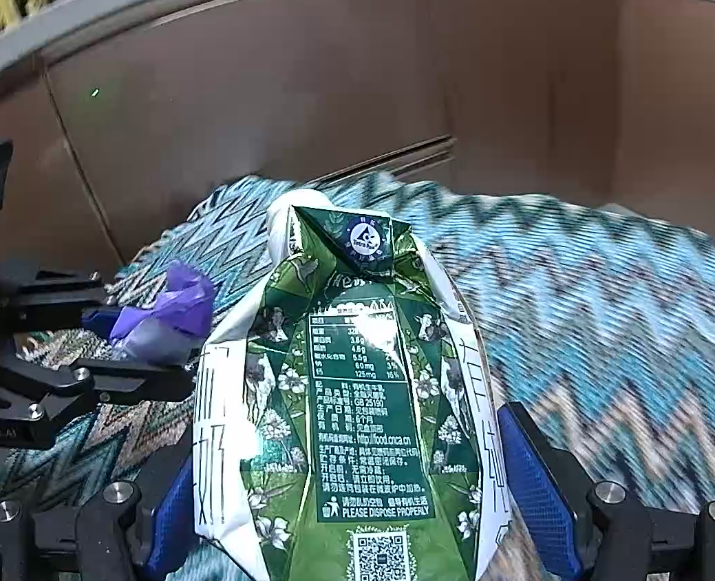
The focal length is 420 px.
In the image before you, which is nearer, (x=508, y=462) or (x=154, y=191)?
(x=508, y=462)

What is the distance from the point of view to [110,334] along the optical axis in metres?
0.17

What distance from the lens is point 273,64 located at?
0.51m

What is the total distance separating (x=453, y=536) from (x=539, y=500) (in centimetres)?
2.0

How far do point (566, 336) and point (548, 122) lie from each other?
0.73m

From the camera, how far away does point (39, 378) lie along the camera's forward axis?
0.14 metres

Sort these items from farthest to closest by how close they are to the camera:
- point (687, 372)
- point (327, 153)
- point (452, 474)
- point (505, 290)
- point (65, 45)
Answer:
point (327, 153) > point (65, 45) > point (505, 290) > point (687, 372) > point (452, 474)

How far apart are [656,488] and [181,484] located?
218mm

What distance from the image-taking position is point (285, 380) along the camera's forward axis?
9.2cm

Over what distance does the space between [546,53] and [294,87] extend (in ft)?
1.77

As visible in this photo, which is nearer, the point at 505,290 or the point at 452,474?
the point at 452,474

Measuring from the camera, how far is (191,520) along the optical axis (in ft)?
0.24

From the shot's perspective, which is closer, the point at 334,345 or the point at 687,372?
the point at 334,345

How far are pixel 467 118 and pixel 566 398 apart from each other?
0.61m

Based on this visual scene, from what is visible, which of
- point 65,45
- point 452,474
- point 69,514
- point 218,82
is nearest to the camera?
point 69,514

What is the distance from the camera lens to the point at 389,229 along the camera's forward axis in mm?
124

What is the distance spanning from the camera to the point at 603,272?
297 millimetres

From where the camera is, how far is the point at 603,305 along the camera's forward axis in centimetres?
27.0

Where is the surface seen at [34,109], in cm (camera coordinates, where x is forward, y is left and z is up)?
(37.7, 40.1, 22.7)

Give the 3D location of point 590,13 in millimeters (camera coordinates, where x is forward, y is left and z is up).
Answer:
(702, -527, 634)

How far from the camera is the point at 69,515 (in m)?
0.06

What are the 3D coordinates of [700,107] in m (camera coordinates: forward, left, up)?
(0.671, -0.794, 0.430)

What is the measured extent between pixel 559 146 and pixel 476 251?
69.2cm
